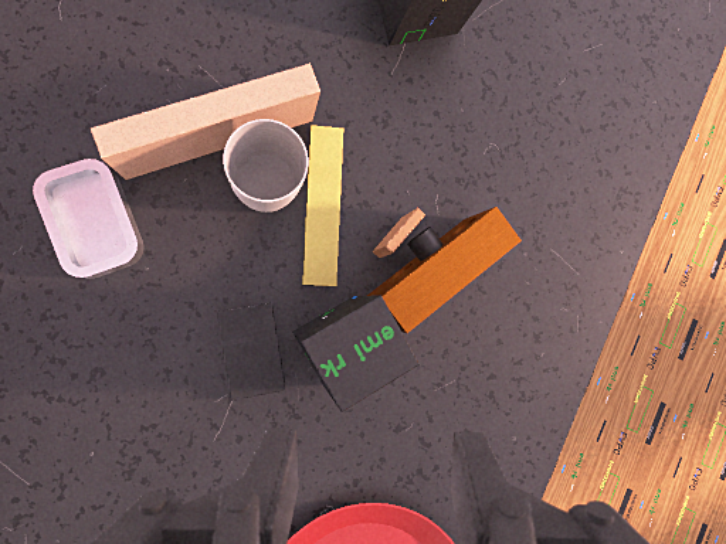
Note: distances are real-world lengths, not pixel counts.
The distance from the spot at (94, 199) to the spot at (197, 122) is 4.3 inches.
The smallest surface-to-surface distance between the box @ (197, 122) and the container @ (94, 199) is 0.2 inches.
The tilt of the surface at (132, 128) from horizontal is 0 degrees.
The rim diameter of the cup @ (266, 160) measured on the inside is 2.1 inches.
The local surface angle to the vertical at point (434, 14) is 0 degrees.
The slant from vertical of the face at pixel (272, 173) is 90 degrees.
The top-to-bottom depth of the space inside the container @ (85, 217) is 0.6 inches.
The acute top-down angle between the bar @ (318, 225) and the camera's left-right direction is 87 degrees.
